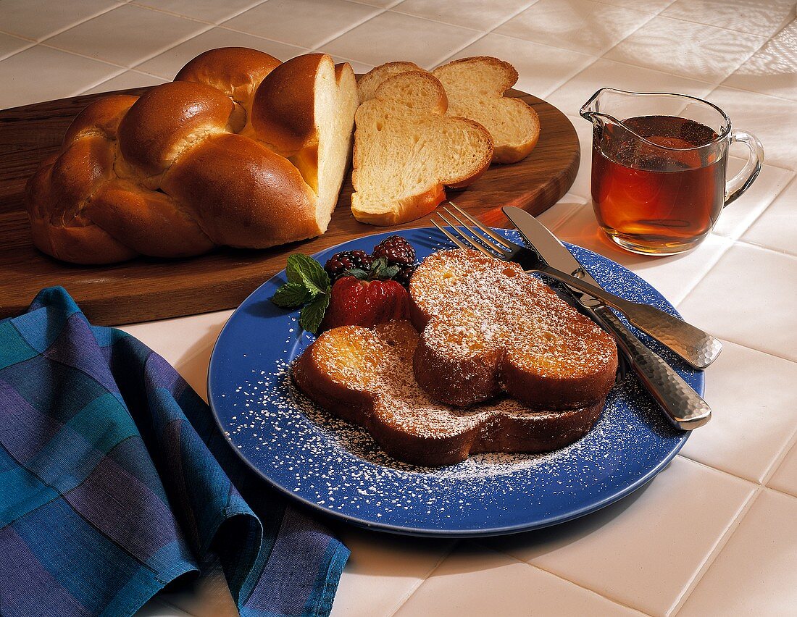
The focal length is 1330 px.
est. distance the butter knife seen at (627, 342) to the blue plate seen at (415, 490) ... 0.156 metres
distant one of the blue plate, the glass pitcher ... The glass pitcher
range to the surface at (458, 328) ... 0.725 metres
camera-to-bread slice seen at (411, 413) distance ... 0.695 metres
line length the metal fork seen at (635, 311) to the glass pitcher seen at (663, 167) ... 0.116 metres
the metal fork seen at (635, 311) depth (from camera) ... 0.757 metres
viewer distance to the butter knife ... 0.743 metres
